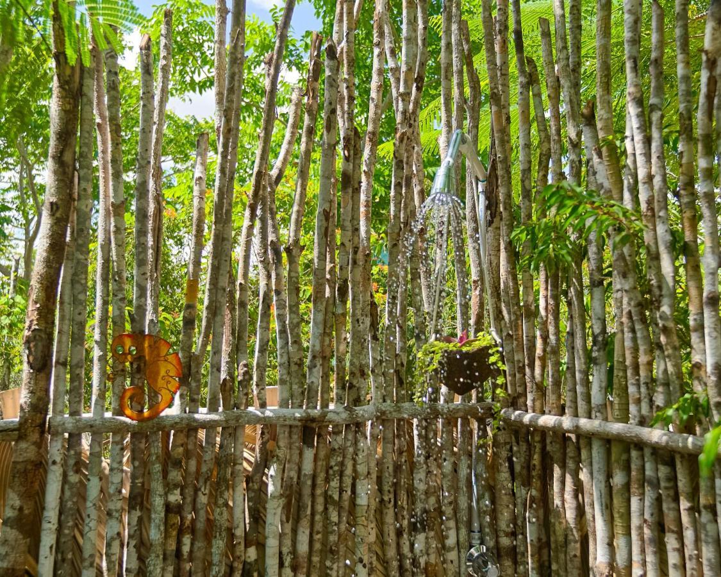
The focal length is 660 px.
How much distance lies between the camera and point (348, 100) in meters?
2.14

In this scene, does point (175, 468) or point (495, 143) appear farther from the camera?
point (495, 143)

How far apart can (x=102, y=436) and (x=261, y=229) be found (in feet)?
2.51

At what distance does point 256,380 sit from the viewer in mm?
2000

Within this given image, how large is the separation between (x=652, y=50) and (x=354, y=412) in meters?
1.29

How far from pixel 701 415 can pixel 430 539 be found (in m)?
0.93

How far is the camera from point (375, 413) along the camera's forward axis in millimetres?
2055

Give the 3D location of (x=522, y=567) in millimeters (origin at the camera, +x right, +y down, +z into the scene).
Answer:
(512, 879, 2078)

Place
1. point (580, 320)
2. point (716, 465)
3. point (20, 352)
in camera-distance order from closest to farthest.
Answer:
point (716, 465), point (580, 320), point (20, 352)

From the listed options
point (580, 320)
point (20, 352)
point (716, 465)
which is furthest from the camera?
point (20, 352)

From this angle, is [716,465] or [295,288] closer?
[716,465]

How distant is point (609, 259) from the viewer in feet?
8.73

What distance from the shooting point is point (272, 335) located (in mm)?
4637

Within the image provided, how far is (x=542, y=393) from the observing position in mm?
2078

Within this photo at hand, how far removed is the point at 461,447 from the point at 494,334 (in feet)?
1.29

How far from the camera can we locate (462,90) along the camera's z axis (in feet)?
7.79

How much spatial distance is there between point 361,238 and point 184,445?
2.78ft

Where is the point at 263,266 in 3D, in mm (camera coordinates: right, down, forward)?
(-305, -69, 2062)

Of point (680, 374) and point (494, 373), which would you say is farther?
point (494, 373)

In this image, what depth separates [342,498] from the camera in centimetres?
198

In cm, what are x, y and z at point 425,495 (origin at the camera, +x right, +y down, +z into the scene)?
(21, 66, 210)

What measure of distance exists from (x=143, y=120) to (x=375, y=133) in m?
0.77

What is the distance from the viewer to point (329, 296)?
2059mm
